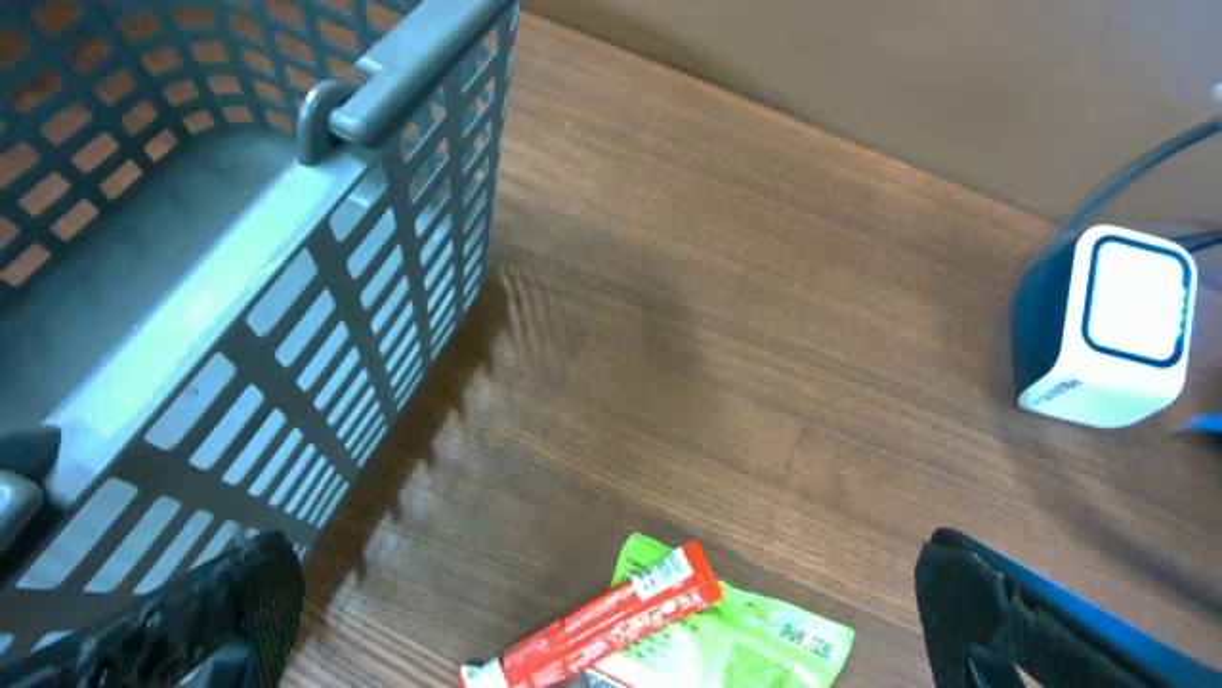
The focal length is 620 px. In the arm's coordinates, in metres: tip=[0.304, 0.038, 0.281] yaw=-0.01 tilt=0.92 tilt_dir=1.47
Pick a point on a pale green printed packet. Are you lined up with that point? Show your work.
Pale green printed packet: at (753, 643)
Where the gripper would land if lowered vertically: (545, 627)
Error right in the image ≈ 0.114 m
Error up in the image ≈ -0.007 m
Image right, in the arm's axes = (cos(yaw), sin(yaw)) = (cos(-0.01), sin(-0.01)) = (1.000, -0.010)
Image up, in the arm's axes = (-sin(yaw), cos(yaw)) = (0.010, 1.000)
Move = error right × image right + error up × image up = 0.114 × (1.000, -0.010) + (-0.007) × (0.010, 1.000) = (0.114, -0.008) m
Target = tip + move = (0.304, 0.038) + (0.114, -0.008) = (0.418, 0.030) m
Distance to move = √(0.114² + (-0.008)²) = 0.114 m
Lined up (within 0.02 m)? 0.114 ≥ 0.02, so no
